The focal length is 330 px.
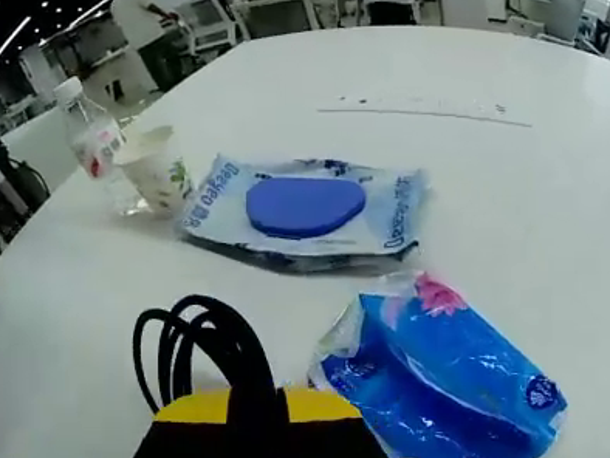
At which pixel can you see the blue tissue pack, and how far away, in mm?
(445,382), 139 mm

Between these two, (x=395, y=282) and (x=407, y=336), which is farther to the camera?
(x=395, y=282)

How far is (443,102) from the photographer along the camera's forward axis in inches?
15.61

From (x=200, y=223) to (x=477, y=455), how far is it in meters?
0.28

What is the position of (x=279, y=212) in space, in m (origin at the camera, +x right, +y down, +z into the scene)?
(-0.021, -0.014, 0.273)

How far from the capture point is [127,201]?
340mm

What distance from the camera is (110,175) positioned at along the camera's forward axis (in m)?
0.30

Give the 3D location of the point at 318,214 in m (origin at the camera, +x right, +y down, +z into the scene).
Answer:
(0.011, -0.012, 0.262)

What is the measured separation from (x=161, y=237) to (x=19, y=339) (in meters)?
0.20

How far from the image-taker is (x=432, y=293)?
18.7 centimetres

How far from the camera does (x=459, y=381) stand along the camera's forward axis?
140 mm

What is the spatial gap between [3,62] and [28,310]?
6.70 m

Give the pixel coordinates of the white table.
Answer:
(592, 194)

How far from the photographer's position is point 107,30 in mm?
4170

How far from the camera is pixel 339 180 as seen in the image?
0.29 metres

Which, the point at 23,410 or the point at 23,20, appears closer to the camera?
the point at 23,410

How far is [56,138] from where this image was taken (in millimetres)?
1518

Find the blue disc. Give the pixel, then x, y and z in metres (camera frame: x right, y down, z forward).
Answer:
(305, 209), at (0.001, -0.016, 0.269)

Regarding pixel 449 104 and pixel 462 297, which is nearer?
pixel 462 297

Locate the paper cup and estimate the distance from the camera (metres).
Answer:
[158, 170], 0.284 metres

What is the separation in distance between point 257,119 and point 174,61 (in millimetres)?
3342
